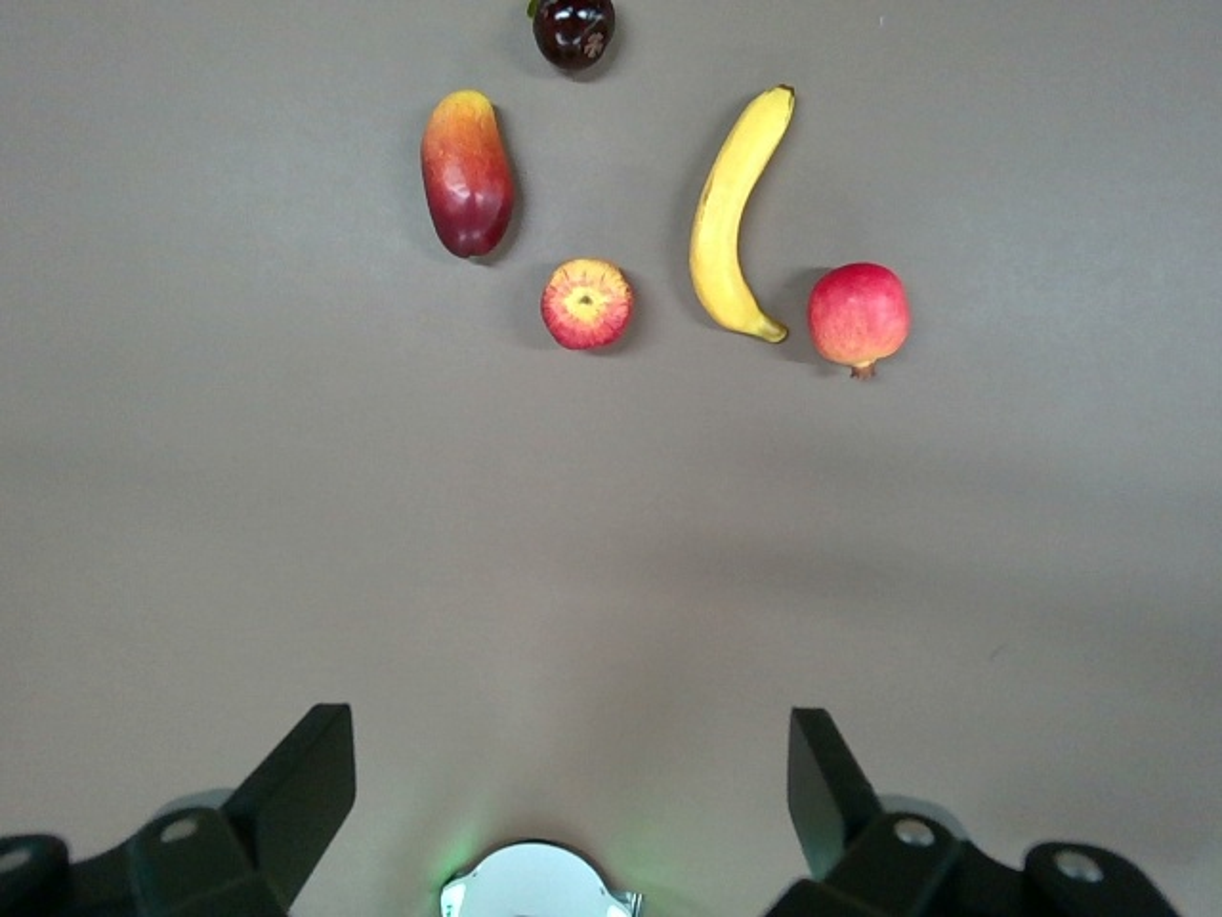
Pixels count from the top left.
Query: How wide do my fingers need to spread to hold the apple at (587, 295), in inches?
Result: 2.7 in
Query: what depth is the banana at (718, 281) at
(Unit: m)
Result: 0.575 m
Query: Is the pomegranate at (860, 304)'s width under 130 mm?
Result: yes
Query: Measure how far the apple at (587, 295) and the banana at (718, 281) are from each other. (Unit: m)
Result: 0.105 m
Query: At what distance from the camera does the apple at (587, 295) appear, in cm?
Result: 55.5 cm
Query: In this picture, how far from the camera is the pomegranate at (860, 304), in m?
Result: 0.541 m
